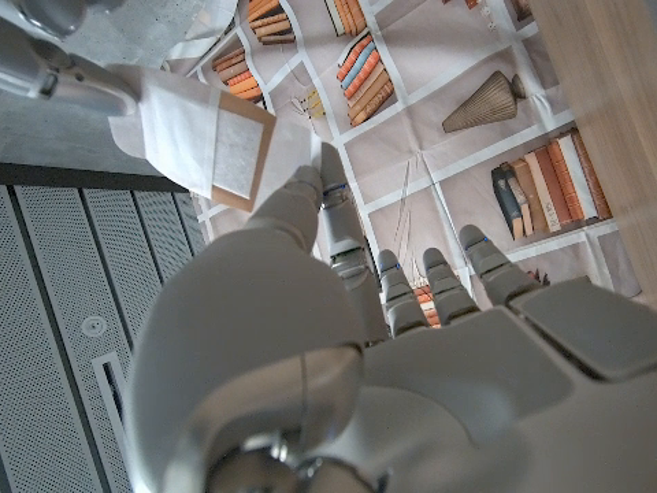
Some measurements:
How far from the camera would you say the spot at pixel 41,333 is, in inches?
about 44.3 inches

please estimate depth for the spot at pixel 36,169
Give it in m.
about 1.298 meters

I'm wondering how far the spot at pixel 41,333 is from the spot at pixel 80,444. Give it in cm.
about 36.5 centimeters

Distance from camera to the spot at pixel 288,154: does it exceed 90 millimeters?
yes

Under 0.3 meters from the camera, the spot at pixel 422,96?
no

